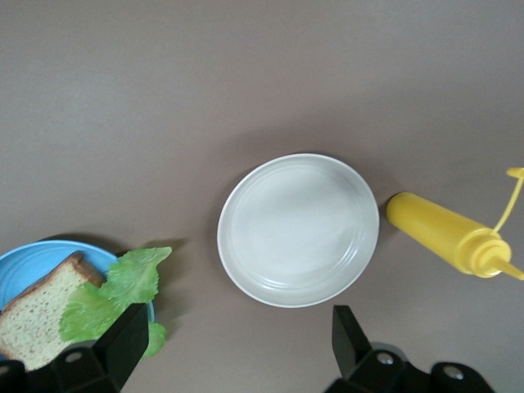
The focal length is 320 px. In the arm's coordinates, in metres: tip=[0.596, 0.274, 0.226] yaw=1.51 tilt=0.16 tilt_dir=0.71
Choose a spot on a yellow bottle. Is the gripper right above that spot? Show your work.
Yellow bottle: pixel (473, 247)
Spot straight below the gripper: (232, 208)
Error right in the picture ≈ 0.208 m
Error up in the picture ≈ -0.012 m
Picture right, in the arm's axes = (cos(yaw), sin(yaw)) = (cos(1.51), sin(1.51)) = (0.061, 0.998)
Picture up, in the arm's axes = (-sin(yaw), cos(yaw)) = (-0.998, 0.061)
Move = error right * picture right + error up * picture up = 0.208 * (0.061, 0.998) + (-0.012) * (-0.998, 0.061) = (0.025, 0.207) m
Target = tip + move = (0.596, 0.274) + (0.025, 0.207) = (0.621, 0.481) m
Distance to move = sqrt(0.025^2 + 0.207^2) = 0.209 m
Lined up (within 0.02 m)? 0.209 >= 0.02, so no
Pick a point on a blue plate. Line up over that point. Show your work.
Blue plate: pixel (26, 264)
Spot straight below the gripper: (232, 208)
Error right in the picture ≈ -0.242 m
Error up in the picture ≈ -0.062 m
Picture right, in the arm's axes = (cos(yaw), sin(yaw)) = (cos(1.51), sin(1.51)) = (0.061, 0.998)
Picture up, in the arm's axes = (-sin(yaw), cos(yaw)) = (-0.998, 0.061)
Move = error right * picture right + error up * picture up = -0.242 * (0.061, 0.998) + (-0.062) * (-0.998, 0.061) = (0.047, -0.245) m
Target = tip + move = (0.596, 0.274) + (0.047, -0.245) = (0.643, 0.029) m
Distance to move = sqrt(0.047^2 + (-0.245)^2) = 0.249 m
Lined up before moving (within 0.02 m)? 0.249 >= 0.02, so no
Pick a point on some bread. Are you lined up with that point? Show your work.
Bread: pixel (29, 318)
Spot straight below the gripper: (232, 208)
Error right in the picture ≈ -0.239 m
Error up in the picture ≈ -0.123 m
Picture right, in the arm's axes = (cos(yaw), sin(yaw)) = (cos(1.51), sin(1.51)) = (0.061, 0.998)
Picture up, in the arm's axes = (-sin(yaw), cos(yaw)) = (-0.998, 0.061)
Move = error right * picture right + error up * picture up = -0.239 * (0.061, 0.998) + (-0.123) * (-0.998, 0.061) = (0.108, -0.246) m
Target = tip + move = (0.596, 0.274) + (0.108, -0.246) = (0.704, 0.028) m
Distance to move = sqrt(0.108^2 + (-0.246)^2) = 0.269 m
Lined up (within 0.02 m)? 0.269 >= 0.02, so no
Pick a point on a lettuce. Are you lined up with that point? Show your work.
Lettuce: pixel (93, 307)
Spot straight below the gripper: (232, 208)
Error right in the picture ≈ -0.164 m
Error up in the picture ≈ -0.109 m
Picture right, in the arm's axes = (cos(yaw), sin(yaw)) = (cos(1.51), sin(1.51)) = (0.061, 0.998)
Picture up, in the arm's axes = (-sin(yaw), cos(yaw)) = (-0.998, 0.061)
Move = error right * picture right + error up * picture up = -0.164 * (0.061, 0.998) + (-0.109) * (-0.998, 0.061) = (0.099, -0.170) m
Target = tip + move = (0.596, 0.274) + (0.099, -0.170) = (0.695, 0.104) m
Distance to move = sqrt(0.099^2 + (-0.170)^2) = 0.197 m
Lined up (within 0.02 m)? 0.197 >= 0.02, so no
